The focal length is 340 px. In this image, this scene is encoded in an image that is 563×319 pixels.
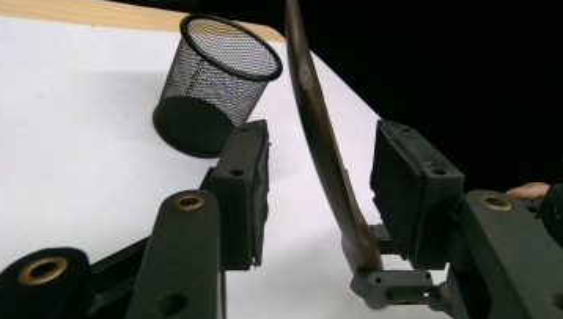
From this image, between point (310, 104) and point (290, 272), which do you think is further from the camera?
point (290, 272)

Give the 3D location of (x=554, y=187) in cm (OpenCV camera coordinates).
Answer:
(14.1, 1.5, 16.8)

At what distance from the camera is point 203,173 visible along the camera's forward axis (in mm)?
305

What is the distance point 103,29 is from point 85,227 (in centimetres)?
25.5

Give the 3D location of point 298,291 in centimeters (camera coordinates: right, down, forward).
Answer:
(1.3, 10.3, 26.7)

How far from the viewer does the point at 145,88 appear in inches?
13.59

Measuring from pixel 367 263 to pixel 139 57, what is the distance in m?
0.328

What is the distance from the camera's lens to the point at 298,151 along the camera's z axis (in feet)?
1.314

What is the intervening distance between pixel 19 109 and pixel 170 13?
1.077 ft

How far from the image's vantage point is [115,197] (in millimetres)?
248

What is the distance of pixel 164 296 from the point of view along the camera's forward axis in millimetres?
51

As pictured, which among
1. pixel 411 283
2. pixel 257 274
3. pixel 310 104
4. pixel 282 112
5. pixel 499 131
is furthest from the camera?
pixel 499 131

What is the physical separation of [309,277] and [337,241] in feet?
0.192

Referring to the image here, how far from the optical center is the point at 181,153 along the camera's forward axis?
0.309m

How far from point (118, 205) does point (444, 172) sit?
0.228 m

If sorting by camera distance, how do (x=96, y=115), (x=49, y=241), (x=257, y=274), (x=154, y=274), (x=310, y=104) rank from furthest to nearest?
(x=96, y=115) > (x=257, y=274) > (x=49, y=241) > (x=310, y=104) > (x=154, y=274)

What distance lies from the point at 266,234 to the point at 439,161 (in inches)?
8.92

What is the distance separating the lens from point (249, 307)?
239mm

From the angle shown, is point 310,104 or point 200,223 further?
point 310,104

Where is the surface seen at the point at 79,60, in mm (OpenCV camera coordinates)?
(-191, -94, 327)

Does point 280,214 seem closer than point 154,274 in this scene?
No

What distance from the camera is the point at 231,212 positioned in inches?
3.16

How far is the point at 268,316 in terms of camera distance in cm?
24.1
